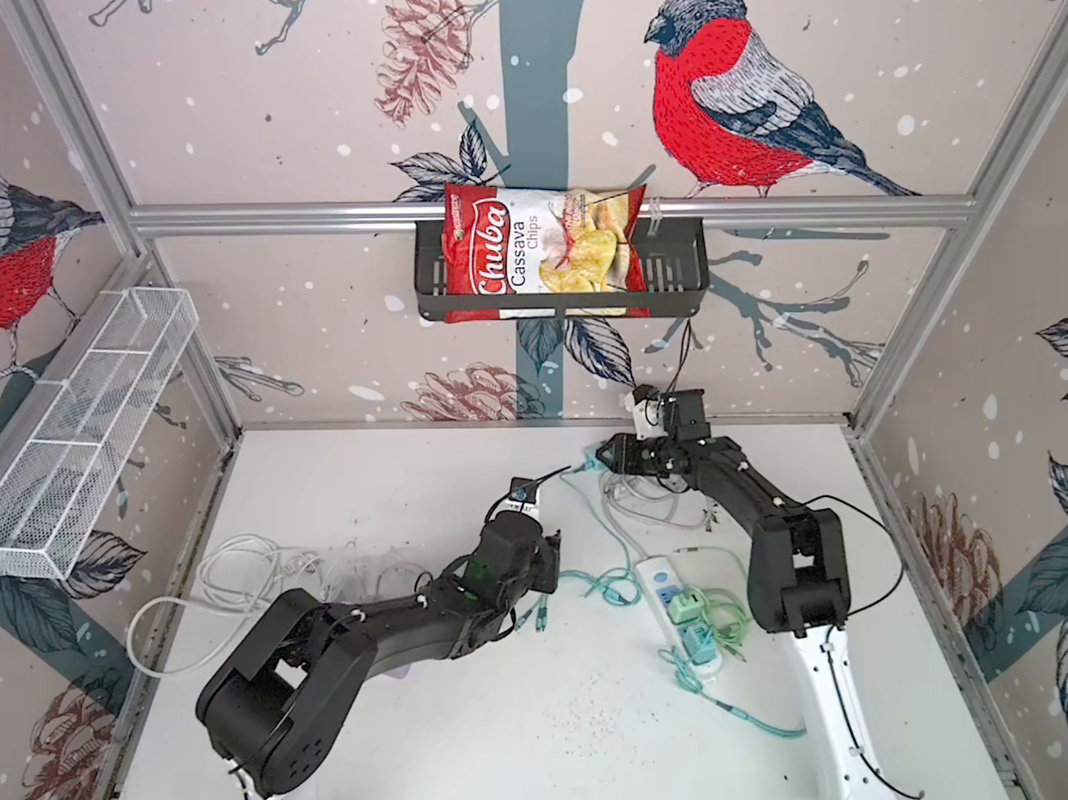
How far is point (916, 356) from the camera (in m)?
1.14
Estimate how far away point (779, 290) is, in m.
1.10
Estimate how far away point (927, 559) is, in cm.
109.9
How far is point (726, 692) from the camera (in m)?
0.90
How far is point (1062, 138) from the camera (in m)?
0.86
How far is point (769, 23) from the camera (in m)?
0.82
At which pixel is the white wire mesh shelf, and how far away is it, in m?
(80, 431), 0.807 m
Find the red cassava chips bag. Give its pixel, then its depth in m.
(497, 239), 0.907 m
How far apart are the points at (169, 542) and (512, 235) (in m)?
0.76
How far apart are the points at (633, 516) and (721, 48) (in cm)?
66.9
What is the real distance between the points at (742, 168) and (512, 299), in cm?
38.6
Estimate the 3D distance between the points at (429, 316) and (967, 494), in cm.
83.3
